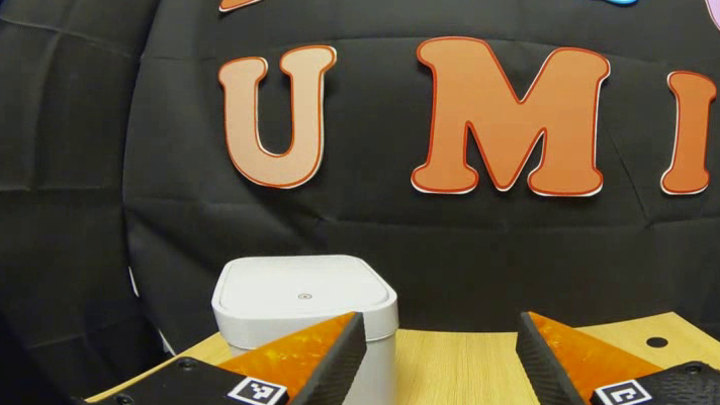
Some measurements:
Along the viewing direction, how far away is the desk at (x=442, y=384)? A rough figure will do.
Somewhere near 52 cm.

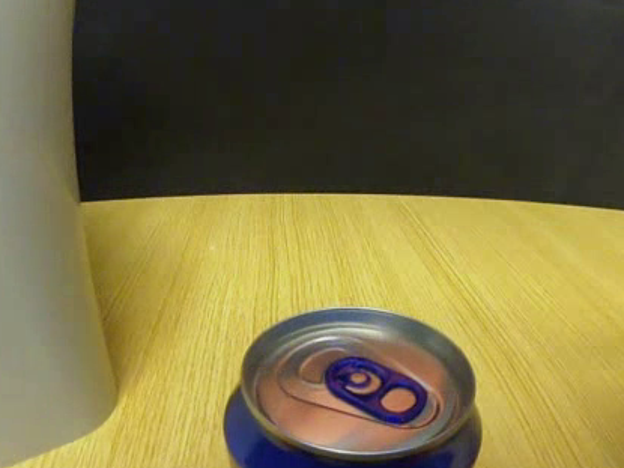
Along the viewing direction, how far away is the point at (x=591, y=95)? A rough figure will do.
Somewhere near 48 cm.

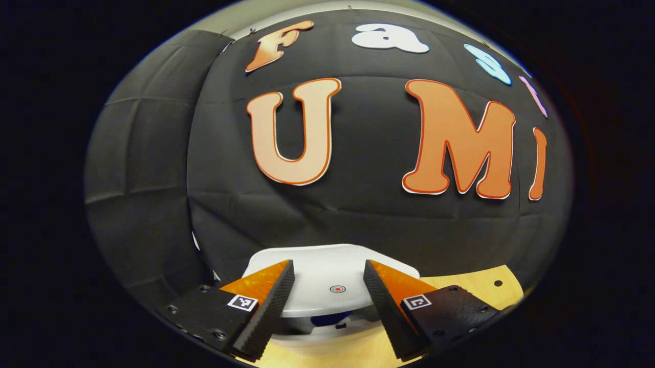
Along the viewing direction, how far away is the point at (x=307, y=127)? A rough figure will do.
Somewhere near 39 cm.

